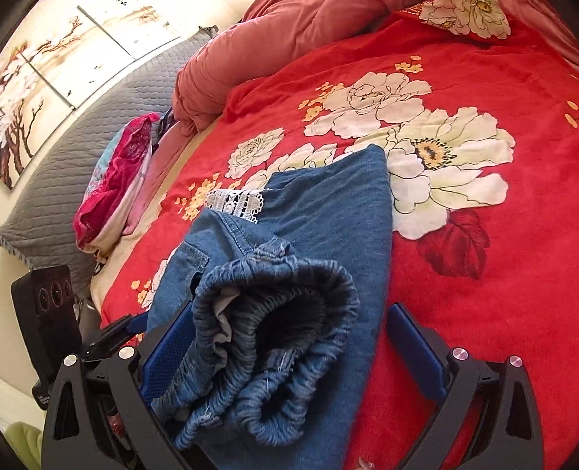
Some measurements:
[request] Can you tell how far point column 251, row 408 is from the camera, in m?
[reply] Approximately 0.074 m.
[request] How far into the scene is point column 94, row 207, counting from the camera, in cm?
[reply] Approximately 54.4 cm.
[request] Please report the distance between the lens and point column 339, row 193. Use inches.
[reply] Approximately 5.8 in.
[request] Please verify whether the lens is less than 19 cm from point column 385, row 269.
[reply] Yes.
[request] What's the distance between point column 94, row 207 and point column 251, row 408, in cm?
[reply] Approximately 78.3 cm.
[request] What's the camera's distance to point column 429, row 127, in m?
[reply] Approximately 0.162 m.
